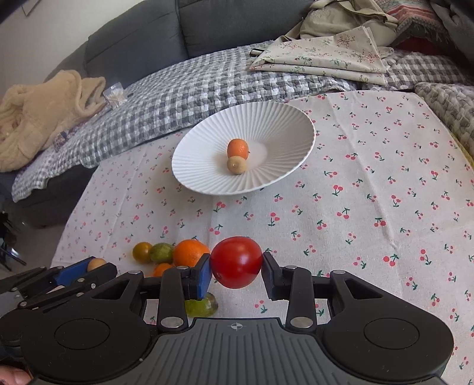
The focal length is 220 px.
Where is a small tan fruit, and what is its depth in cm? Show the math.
Pixel: (235, 165)
Edge pixels: (227, 165), (246, 165)
Span in pixels = 246 - 227 = 19 px
Physical span ≈ 2.7 cm
Depth = focal length · physical span / span in pixels = 220 · 2.7 / 19 = 31.3 cm
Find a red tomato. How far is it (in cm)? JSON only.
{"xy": [236, 262], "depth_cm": 12.2}
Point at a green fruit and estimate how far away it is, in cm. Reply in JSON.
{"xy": [201, 306], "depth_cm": 19.8}
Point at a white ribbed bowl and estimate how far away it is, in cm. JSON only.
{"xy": [207, 166], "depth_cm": 32.9}
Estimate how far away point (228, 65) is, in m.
0.525
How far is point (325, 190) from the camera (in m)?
0.260
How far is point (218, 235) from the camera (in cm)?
26.9
